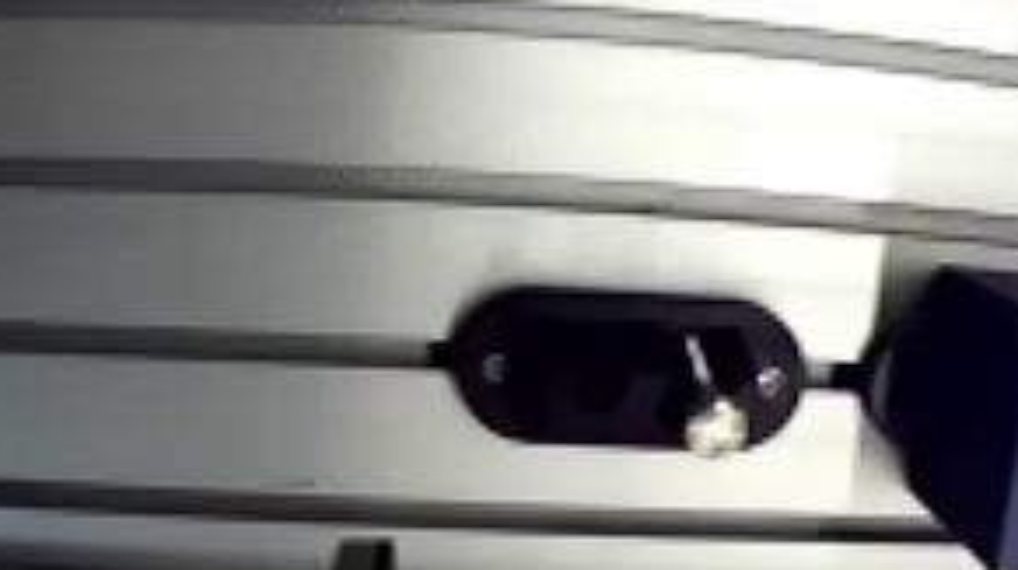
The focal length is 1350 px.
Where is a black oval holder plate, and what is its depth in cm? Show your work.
Pixel: (568, 358)
Opposite edges: (441, 360), (801, 379)
Size in the image = √((801 - 441)² + (379 - 360)²) = 361 px
True size ≈ 10.8 cm
Distance = focal length × true size / size in the image = 1350 × 10.8 / 361 = 40.4 cm
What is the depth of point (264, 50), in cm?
37.1
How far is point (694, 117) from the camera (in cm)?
38.3
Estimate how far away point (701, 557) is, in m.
0.423
